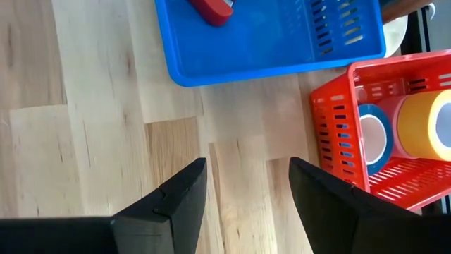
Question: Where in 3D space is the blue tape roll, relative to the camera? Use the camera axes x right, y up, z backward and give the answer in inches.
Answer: (4.8, -0.4, -7.5)

